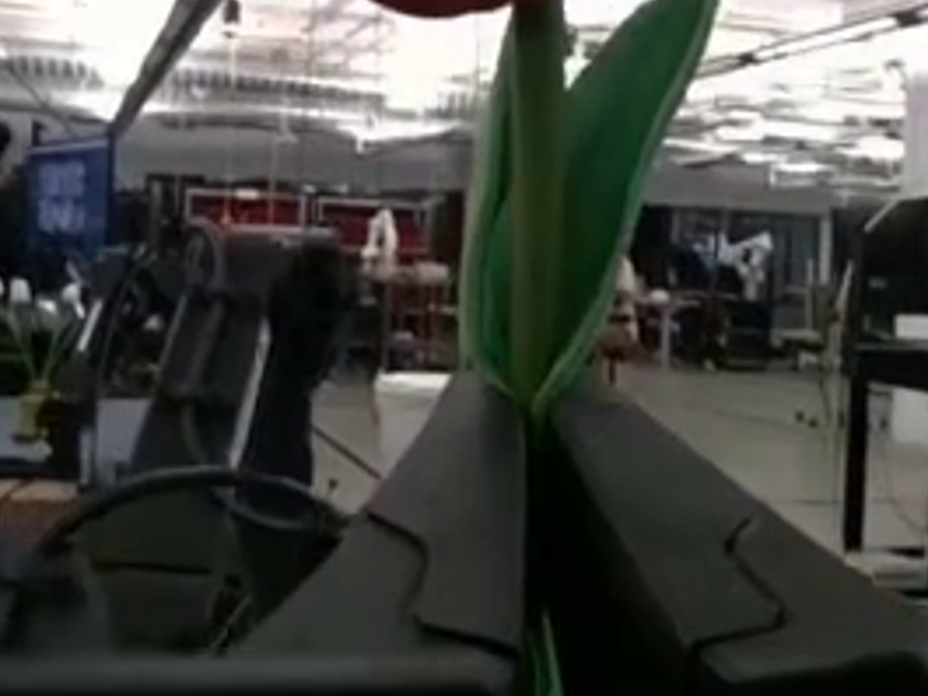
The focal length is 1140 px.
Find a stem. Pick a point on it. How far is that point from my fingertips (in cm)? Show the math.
Where the fingertips would meet: at (505, 427), depth ≈ 10.9 cm
Stem: at (541, 15), depth ≈ 9.6 cm
Ahead = object depth - fingertip depth = 9.6 - 10.9 = -1.3 cm
Right of the fingertips ≈ 0.2 cm
Down from the fingertips ≈ -3.7 cm
Straight-line distance = √(ahead² + right² + down²) = √((-1.3)² + 0.2² + (-3.7)²) = 3.9 cm
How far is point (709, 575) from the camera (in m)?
0.066
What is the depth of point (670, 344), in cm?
568.4
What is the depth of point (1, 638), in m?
0.305
